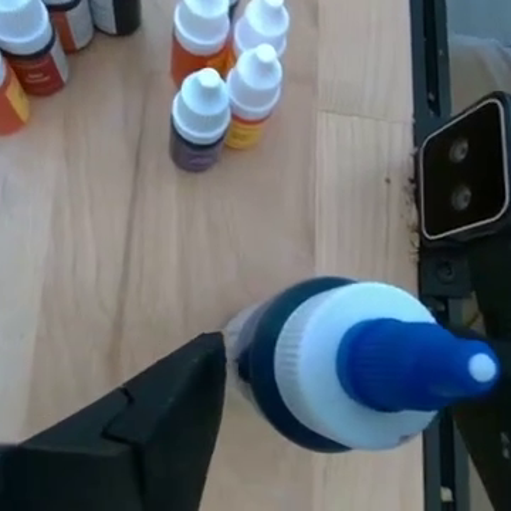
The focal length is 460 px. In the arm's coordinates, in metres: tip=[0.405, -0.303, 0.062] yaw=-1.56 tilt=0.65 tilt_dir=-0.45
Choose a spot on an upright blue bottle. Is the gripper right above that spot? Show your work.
Upright blue bottle: pixel (358, 365)
Going straight down, the gripper lands at: (330, 340)
Gap right in the image ≈ -0.014 m, ignoring height (the point only appears right of the landing spot because of the viewpoint)
Gap up in the image ≈ -0.006 m
Image right, in the arm's axes = (cos(yaw), sin(yaw)) = (cos(-1.56), sin(-1.56)) = (0.011, -1.000)
Image up, in the arm's axes = (-sin(yaw), cos(yaw)) = (1.000, 0.011)
Move = gap right × image right + gap up × image up = -0.014 × (0.011, -1.000) + (-0.006) × (1.000, 0.011) = (-0.006, 0.014) m
Target = tip + move = (0.405, -0.303) + (-0.006, 0.014) = (0.399, -0.289) m
Distance to move = √((-0.006)² + 0.014²) = 0.015 m
Lined up (within 0.02 m)? 0.015 < 0.02, so yes
